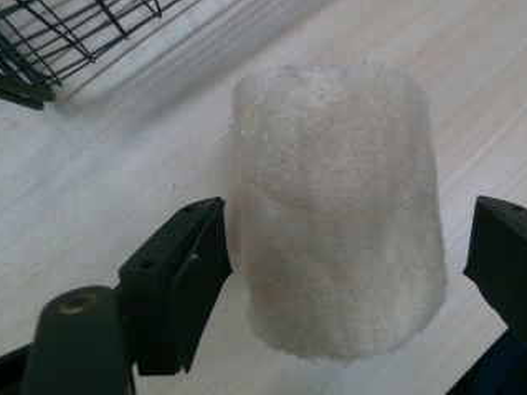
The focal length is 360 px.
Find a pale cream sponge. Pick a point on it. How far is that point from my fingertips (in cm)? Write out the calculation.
Where the fingertips would meet: pixel (344, 220), depth: about 11.4 cm
Pale cream sponge: pixel (339, 217), depth: about 9.1 cm
Forward = object depth - fingertip depth = 9.1 - 11.4 = -2.3 cm
Right of the fingertips: about -0.3 cm
Down from the fingertips: about -0.2 cm
Total distance = sqrt(forward^2 + right^2 + down^2) = sqrt((-2.3)^2 + (-0.3)^2 + (-0.2)^2) = 2.3 cm
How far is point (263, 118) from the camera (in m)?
0.093
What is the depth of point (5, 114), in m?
0.119
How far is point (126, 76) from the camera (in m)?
0.128
